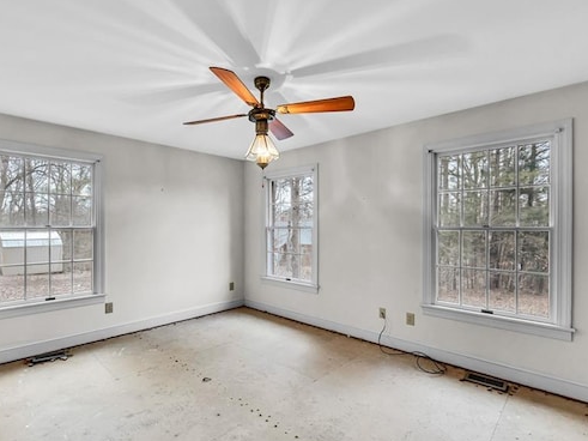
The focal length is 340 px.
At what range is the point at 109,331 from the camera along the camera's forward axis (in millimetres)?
3828

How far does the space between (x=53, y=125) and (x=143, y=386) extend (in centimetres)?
283

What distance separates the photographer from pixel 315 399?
2643 millimetres

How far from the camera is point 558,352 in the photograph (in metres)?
2.89

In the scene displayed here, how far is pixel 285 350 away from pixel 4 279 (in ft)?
9.61

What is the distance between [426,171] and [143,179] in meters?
3.31

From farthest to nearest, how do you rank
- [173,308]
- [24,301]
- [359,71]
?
1. [173,308]
2. [24,301]
3. [359,71]

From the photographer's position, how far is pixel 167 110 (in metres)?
3.19

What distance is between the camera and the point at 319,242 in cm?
449

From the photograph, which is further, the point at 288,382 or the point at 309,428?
the point at 288,382

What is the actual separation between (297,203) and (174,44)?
3016mm

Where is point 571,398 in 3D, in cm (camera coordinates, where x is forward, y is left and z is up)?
(281, -215, -139)

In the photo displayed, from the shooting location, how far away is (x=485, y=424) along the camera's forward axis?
2.41 metres

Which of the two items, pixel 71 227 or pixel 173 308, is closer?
pixel 71 227

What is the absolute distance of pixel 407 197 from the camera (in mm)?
3738

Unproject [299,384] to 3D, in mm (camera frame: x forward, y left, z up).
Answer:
(2889, -41, -1400)

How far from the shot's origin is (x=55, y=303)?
3406 mm

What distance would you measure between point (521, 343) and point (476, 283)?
60 centimetres

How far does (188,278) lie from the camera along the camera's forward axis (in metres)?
4.70

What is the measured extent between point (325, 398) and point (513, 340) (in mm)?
1726

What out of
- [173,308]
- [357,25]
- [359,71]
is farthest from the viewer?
[173,308]

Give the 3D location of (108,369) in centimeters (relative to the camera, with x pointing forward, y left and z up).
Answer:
(300, 174, -139)

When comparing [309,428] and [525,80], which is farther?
[525,80]
